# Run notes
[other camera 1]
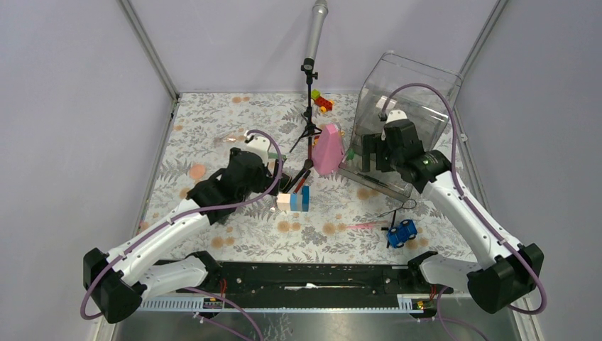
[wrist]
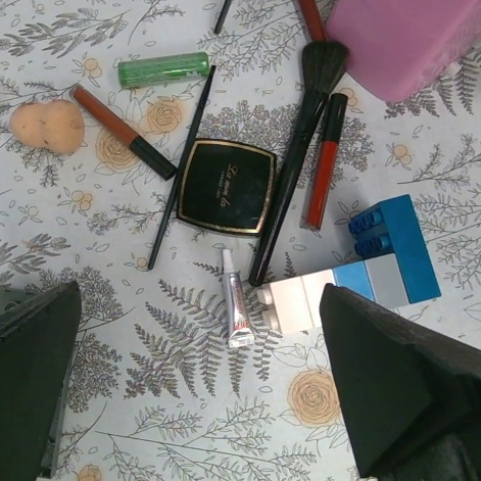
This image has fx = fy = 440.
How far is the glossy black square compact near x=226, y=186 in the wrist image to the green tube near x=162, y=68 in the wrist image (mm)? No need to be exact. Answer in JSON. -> {"answer_mm": 103}
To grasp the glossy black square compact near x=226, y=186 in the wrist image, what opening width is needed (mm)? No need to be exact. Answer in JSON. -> {"answer_mm": 64}
